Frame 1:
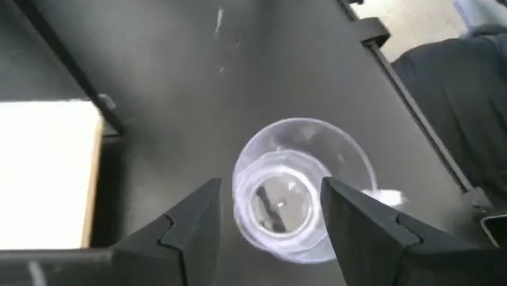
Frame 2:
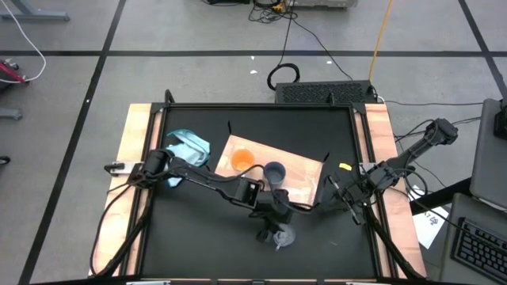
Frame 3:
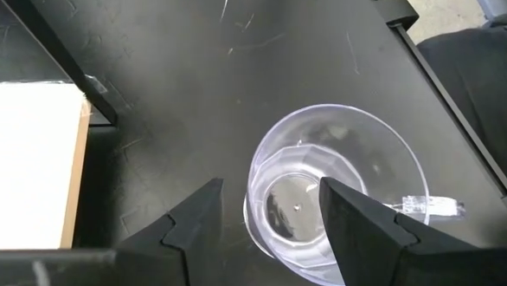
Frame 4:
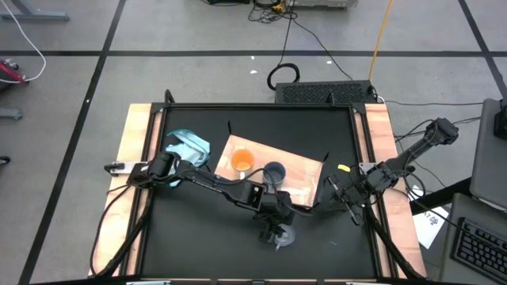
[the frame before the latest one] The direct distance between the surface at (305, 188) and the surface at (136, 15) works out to 19.0cm.
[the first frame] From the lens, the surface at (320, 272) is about 20.2cm away.
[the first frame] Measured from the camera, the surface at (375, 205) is 7.9cm away.
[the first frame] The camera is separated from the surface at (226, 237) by 20.4cm.
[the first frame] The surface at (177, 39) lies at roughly 26.0cm from the camera.
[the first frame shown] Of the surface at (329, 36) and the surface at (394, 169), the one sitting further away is the surface at (329, 36).
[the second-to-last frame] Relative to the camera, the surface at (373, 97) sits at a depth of 22.3cm.
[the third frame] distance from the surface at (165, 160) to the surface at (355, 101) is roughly 15.0cm
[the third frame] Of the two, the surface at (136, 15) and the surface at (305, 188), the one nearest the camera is the surface at (305, 188).
